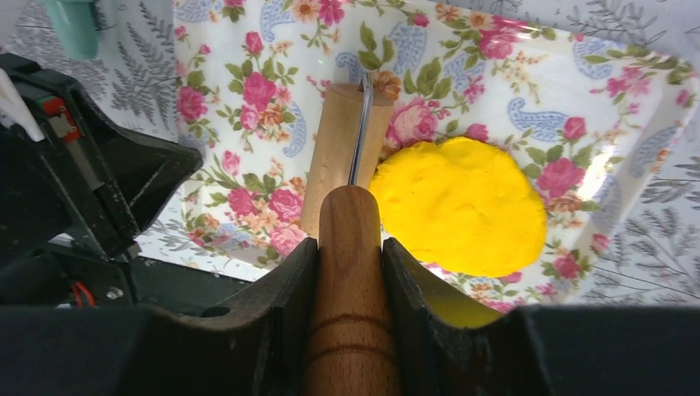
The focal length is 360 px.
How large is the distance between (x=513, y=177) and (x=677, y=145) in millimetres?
88

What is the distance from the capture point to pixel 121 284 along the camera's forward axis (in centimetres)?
36.8

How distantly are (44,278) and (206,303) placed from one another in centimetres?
17.0

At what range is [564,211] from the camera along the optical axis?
0.226 m

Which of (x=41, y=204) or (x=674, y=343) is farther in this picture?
(x=41, y=204)

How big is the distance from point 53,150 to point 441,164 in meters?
0.198

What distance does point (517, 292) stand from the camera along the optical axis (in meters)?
0.261

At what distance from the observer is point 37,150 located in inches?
5.84

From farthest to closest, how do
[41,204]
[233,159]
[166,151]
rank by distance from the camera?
[233,159]
[166,151]
[41,204]

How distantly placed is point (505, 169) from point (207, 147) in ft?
0.704

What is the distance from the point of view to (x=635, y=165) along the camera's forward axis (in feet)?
0.678

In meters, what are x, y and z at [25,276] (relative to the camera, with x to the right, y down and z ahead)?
(-0.325, 0.074, 0.350)

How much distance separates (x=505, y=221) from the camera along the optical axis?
9.11 inches

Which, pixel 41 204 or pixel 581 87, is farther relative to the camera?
pixel 581 87

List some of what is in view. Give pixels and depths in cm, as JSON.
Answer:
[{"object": "dough", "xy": [457, 207], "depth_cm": 23.4}, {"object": "floral mat", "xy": [248, 108], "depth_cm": 25.2}]

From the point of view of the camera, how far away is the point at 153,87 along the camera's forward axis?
26.7cm

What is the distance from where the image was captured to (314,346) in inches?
3.85

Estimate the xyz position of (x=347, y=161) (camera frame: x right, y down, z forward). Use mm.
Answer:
(-3, -23, 200)
